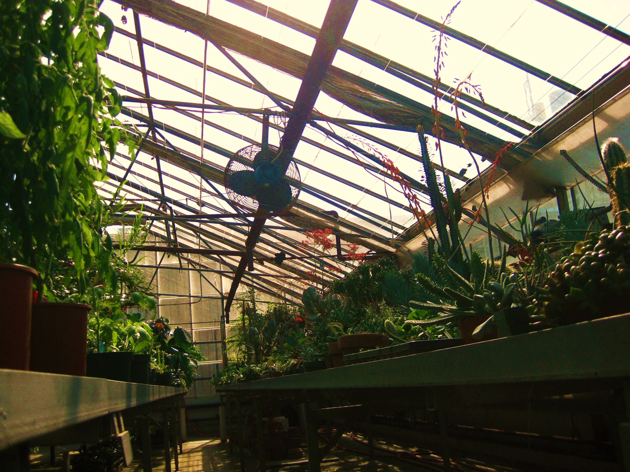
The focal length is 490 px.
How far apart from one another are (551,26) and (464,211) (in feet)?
6.45

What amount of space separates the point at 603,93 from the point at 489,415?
2.71m

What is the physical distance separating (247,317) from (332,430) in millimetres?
3042

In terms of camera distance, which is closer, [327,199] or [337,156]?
[337,156]

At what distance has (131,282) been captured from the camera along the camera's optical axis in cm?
372

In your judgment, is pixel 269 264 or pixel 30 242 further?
pixel 269 264

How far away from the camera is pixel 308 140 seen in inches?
239

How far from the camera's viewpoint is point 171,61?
579 centimetres

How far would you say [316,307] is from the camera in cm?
325

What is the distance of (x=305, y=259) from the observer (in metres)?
9.84

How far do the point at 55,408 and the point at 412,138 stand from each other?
16.5ft

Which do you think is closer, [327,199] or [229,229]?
[327,199]

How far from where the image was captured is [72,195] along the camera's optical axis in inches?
41.5

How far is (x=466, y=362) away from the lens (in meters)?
0.67

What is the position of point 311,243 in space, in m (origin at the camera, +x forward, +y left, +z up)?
(8.23, 0.06, -0.13)

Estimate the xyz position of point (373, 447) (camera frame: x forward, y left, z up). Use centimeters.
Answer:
(527, -62, -226)

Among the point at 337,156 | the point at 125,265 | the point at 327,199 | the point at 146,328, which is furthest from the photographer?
the point at 327,199

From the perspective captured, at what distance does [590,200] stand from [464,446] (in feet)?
7.22

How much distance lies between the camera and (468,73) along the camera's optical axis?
4023 mm

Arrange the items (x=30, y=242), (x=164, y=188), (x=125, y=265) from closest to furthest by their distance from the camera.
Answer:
(x=30, y=242) → (x=125, y=265) → (x=164, y=188)

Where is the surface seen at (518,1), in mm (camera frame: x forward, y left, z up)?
(3467, -1430, 1650)

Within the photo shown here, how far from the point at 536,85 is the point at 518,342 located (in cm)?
401

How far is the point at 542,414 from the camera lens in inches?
129
